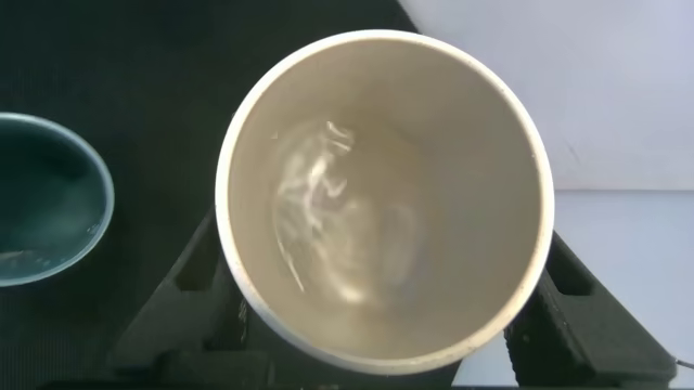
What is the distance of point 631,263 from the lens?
1.409 feet

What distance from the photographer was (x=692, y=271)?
39.9cm

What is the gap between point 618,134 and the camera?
15.79 inches

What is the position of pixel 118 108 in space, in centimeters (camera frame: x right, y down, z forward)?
(-16.1, -6.4, 25.0)

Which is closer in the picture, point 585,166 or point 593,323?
point 593,323

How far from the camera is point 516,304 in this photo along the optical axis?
70 mm

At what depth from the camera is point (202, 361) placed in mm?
62

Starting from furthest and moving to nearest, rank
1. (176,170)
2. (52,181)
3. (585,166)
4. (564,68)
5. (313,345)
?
(585,166) → (564,68) → (176,170) → (52,181) → (313,345)

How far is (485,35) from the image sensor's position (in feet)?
1.266

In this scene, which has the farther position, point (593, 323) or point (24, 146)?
point (24, 146)

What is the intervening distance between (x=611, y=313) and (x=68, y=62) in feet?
1.019

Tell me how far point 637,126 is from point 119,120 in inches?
19.74

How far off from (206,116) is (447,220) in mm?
237

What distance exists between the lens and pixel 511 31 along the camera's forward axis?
1.218ft

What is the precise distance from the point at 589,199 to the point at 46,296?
59.4 centimetres

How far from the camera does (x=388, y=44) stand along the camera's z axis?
3.36 inches

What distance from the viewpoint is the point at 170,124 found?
0.883 feet

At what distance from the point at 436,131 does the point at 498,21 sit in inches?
13.40

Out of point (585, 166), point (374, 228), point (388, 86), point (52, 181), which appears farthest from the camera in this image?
point (585, 166)

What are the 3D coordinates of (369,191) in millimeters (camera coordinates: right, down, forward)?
(8, -3, 120)

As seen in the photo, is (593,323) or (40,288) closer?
(593,323)

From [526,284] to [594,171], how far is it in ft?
1.597

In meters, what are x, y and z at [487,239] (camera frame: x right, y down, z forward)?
(0.038, 0.011, 0.093)
